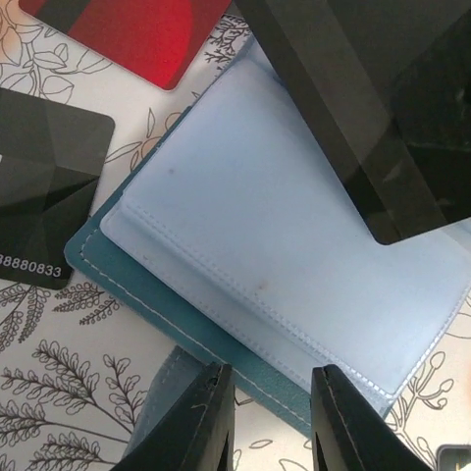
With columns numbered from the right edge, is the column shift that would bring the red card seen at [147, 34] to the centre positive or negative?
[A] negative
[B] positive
[A]
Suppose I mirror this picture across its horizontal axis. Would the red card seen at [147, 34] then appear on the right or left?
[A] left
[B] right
[A]
